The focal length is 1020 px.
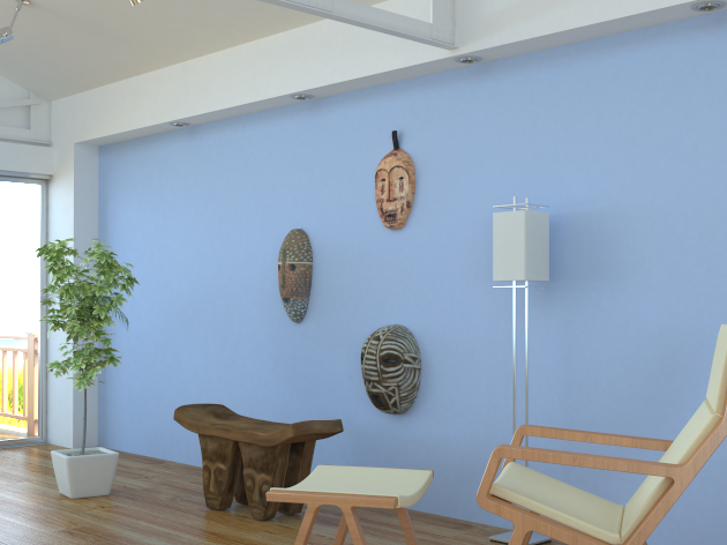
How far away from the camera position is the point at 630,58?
435 centimetres

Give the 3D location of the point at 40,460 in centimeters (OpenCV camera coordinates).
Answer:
(-215, 125, 677)

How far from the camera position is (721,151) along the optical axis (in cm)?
405

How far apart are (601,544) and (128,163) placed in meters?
5.01

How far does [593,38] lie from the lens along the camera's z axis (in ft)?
14.7

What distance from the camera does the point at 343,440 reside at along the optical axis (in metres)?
5.56

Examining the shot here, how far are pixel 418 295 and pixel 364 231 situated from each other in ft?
1.71

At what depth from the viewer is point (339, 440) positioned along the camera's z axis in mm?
5583

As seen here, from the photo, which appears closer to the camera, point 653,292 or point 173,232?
point 653,292

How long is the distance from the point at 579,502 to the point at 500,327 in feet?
4.65

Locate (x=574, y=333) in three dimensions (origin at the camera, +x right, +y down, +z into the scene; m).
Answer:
(0.93, 0.27, 4.52)

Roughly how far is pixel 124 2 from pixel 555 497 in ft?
12.8

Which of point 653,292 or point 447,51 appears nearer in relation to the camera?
point 653,292

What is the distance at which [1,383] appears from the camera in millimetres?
7383

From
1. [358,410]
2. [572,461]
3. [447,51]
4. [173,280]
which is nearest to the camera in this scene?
[572,461]

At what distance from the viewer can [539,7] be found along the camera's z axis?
4.45 meters

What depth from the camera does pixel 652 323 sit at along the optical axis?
13.9 ft

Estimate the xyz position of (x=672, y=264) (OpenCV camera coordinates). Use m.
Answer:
(1.26, -0.03, 4.19)

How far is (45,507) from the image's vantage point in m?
5.19

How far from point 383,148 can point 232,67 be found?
3.97 ft

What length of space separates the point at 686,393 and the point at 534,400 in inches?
29.4

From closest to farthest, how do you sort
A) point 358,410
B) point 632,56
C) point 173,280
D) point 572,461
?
1. point 572,461
2. point 632,56
3. point 358,410
4. point 173,280

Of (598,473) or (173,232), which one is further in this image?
(173,232)
